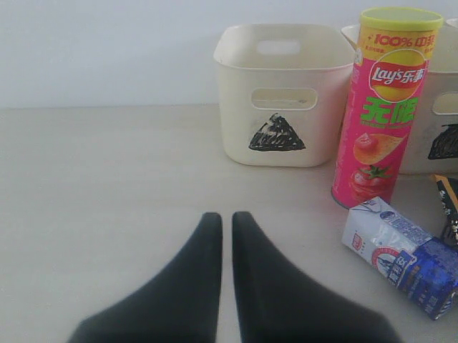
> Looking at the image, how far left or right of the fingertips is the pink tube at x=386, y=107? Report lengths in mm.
Should be 152 mm right.
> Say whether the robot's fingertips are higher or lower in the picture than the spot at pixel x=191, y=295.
The robot's fingertips are higher in the picture.
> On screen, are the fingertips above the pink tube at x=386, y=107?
No.
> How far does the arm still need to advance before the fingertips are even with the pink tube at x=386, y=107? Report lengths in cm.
23.7 cm from the fingertips.
